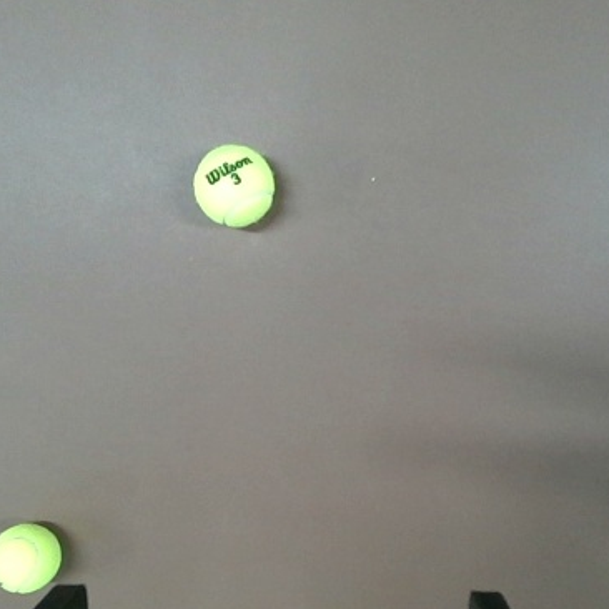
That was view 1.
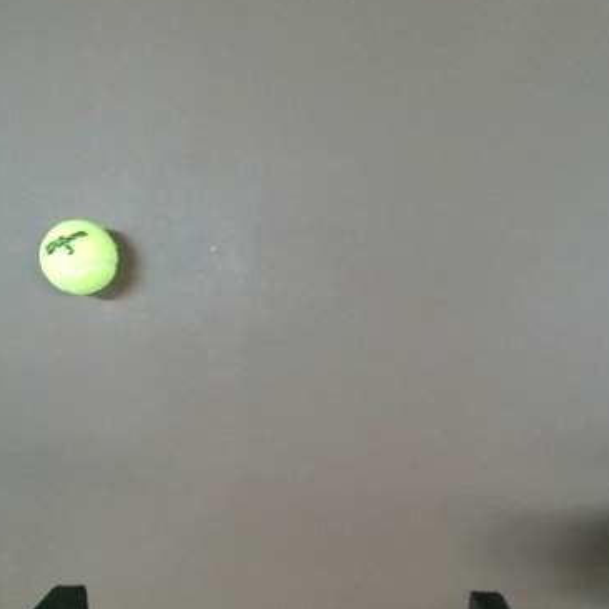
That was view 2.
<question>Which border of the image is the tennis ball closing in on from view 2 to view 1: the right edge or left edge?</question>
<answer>right edge</answer>
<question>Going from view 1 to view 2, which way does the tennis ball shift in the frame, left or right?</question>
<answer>left</answer>
